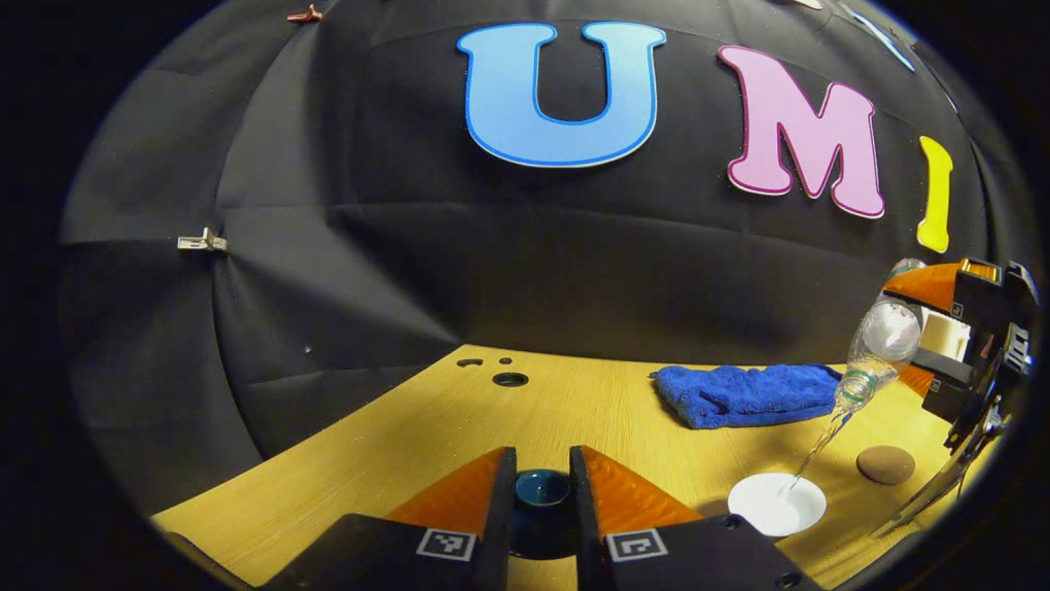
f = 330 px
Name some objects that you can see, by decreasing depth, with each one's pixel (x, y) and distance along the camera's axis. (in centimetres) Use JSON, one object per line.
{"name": "blue letter U", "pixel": [503, 114], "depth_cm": 40.8}
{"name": "blue towel", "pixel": [727, 395], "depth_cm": 34.5}

